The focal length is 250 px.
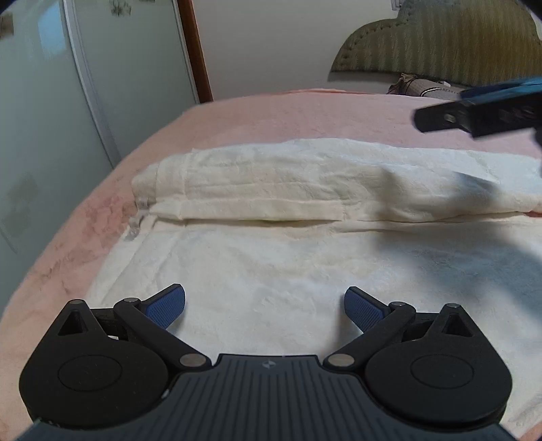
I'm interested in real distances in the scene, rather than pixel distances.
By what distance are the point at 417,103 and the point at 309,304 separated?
619 millimetres

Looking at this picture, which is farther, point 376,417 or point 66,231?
point 66,231

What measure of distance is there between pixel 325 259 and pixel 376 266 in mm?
36

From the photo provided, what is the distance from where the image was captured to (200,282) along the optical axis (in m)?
0.17

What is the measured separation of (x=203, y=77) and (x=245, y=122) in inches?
40.23

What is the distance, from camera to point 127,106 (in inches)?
28.97

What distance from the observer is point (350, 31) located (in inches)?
37.92

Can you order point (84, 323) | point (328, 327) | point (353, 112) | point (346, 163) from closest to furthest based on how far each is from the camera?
point (84, 323) → point (328, 327) → point (346, 163) → point (353, 112)

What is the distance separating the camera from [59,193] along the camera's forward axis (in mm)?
488

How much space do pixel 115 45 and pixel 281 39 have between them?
2.736 ft

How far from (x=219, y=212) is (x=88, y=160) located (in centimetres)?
64.1

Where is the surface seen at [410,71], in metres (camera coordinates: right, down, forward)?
(0.747, -0.832, 1.000)

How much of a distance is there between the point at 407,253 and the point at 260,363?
147 millimetres

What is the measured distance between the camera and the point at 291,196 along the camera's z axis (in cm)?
20.3

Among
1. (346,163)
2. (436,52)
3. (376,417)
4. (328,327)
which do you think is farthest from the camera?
(436,52)

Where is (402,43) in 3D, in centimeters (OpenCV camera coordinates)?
(68.8, -95.0, 91.0)

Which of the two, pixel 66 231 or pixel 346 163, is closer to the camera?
pixel 346 163

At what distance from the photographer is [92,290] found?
0.534 feet

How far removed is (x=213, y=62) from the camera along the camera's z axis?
1.18m

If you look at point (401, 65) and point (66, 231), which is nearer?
point (66, 231)

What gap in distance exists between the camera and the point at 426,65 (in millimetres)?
952

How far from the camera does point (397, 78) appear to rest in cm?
106.5

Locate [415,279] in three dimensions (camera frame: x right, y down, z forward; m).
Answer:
(0.099, 0.034, 0.149)
